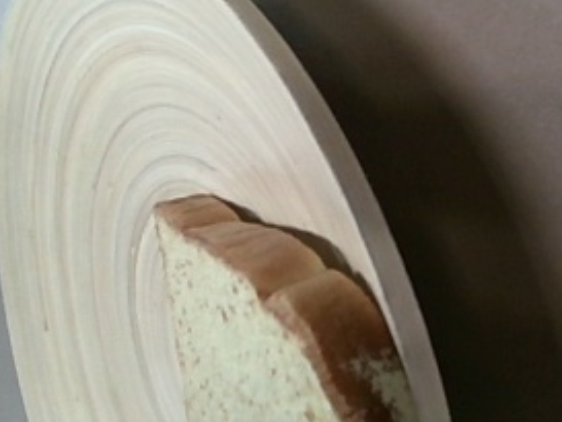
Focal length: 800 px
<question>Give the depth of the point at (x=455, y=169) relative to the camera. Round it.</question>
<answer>Depth: 20 cm.</answer>
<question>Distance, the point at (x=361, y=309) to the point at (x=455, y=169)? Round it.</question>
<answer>They're about 6 cm apart.</answer>
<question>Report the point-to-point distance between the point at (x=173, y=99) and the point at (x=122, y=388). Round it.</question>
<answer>Roughly 15 cm in a straight line.</answer>
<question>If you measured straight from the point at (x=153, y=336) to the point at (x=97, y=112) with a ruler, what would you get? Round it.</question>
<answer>roughly 9 cm</answer>
